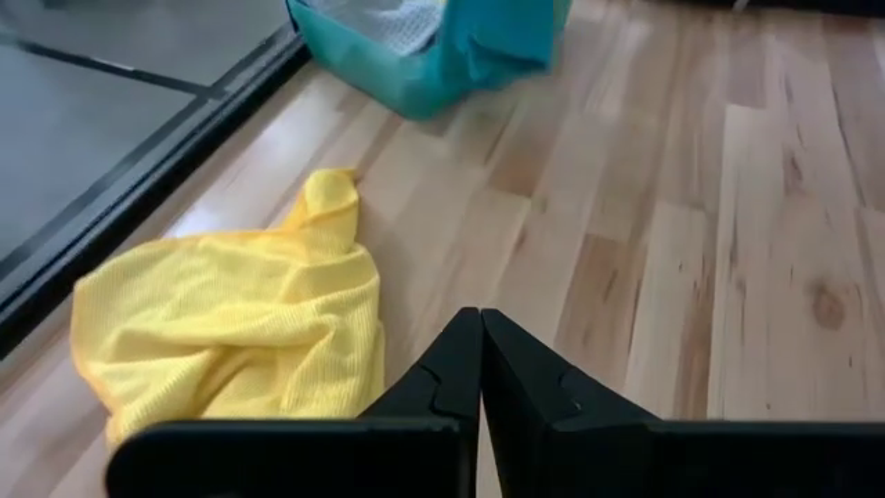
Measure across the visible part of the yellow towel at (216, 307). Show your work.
Real size ≈ 19.7 cm
Edge pixels: (72, 325), (378, 288)
Size in pixels = √((378 − 72)² + (325 − 288)²) = 308 px
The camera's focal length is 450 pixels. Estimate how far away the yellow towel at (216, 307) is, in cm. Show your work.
Depth = focal length × real size ÷ size in pixels = 450 × 19.7 ÷ 308 = 28.8 cm
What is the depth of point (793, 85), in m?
0.415
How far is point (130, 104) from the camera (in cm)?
204.7
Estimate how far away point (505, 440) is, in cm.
7.9
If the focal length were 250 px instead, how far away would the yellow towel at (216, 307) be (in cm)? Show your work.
Depth = focal length × real size ÷ size in pixels = 250 × 19.7 ÷ 308 = 16.0 cm
